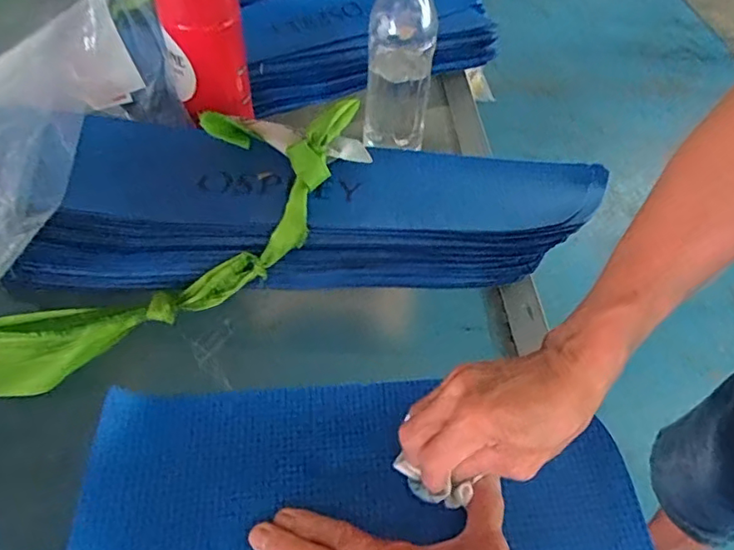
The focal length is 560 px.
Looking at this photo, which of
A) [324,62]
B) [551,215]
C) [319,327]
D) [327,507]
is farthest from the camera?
[319,327]

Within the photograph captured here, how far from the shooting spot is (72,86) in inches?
18.99

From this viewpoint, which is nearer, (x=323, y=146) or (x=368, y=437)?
(x=368, y=437)

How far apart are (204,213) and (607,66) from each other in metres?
1.90

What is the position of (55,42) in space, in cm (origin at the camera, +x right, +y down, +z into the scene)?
(-24.6, -18.4, 47.7)

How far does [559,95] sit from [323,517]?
175.5cm

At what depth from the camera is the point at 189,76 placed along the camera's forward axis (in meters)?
0.48

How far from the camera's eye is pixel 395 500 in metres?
0.37

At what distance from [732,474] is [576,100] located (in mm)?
1541

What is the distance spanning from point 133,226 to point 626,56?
2.02m

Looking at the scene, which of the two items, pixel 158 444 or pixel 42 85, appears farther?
pixel 42 85

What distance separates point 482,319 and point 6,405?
1.973ft

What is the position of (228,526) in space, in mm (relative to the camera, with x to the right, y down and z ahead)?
(-85, 157, 359)

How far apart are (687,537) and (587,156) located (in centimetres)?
131.2

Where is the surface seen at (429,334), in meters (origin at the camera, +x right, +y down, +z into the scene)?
(0.096, 0.089, 0.841)

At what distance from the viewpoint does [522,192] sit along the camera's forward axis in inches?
18.07

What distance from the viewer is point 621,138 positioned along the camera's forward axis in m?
1.83

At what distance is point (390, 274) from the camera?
466 millimetres

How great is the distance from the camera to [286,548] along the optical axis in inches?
13.29

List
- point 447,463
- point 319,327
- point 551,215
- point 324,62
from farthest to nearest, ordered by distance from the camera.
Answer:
point 319,327
point 324,62
point 551,215
point 447,463

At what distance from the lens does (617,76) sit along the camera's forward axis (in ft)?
6.24

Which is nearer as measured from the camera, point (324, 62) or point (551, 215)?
point (551, 215)

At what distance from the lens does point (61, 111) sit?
47.0 cm
